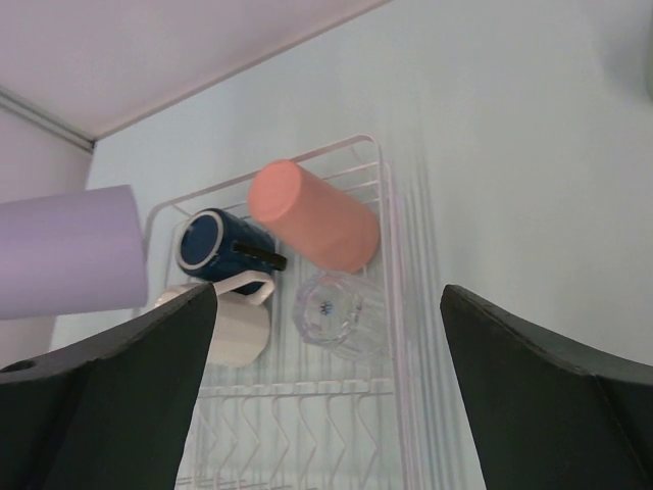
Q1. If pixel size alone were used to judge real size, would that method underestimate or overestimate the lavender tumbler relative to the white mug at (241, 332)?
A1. overestimate

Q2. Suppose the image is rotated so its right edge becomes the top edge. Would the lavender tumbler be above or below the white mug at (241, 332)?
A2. below

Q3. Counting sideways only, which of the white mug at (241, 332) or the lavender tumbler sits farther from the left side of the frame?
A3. the white mug

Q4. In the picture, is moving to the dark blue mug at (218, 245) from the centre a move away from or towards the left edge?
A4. towards

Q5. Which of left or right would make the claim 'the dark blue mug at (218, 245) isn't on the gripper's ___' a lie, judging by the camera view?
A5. left

